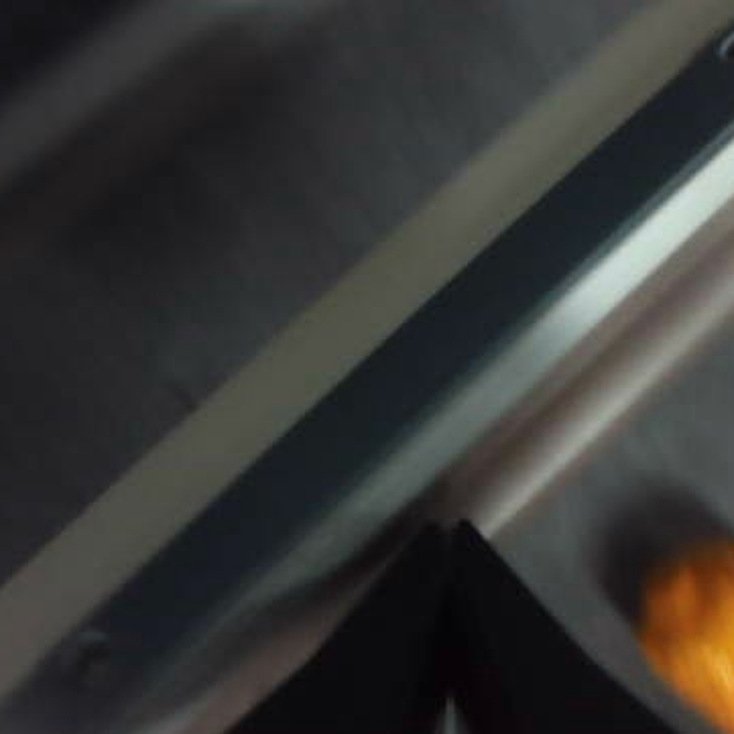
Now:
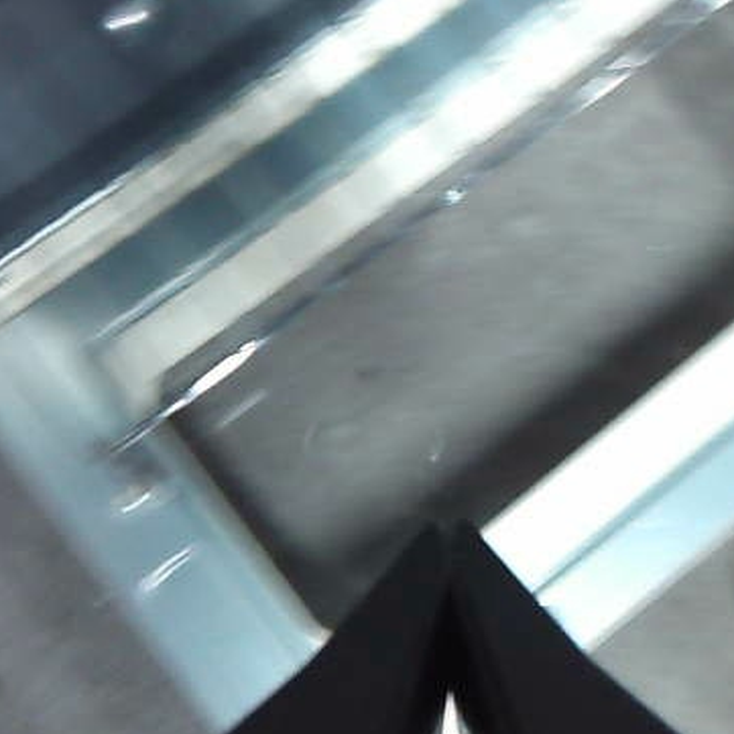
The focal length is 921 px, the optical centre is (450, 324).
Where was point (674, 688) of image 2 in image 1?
hidden
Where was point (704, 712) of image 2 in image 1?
hidden
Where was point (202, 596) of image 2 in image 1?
hidden
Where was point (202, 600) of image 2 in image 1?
hidden
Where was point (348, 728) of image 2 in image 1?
on the gripper
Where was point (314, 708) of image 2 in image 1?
on the gripper
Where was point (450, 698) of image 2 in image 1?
on the gripper
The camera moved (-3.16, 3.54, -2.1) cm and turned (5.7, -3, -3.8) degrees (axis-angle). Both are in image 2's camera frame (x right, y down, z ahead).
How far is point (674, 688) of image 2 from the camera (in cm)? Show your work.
Match in image 1: hidden, so can't triangulate
Depth ≈ 29.5 cm
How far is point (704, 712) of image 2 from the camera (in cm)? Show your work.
Match in image 1: hidden, so can't triangulate
Depth ≈ 29.4 cm
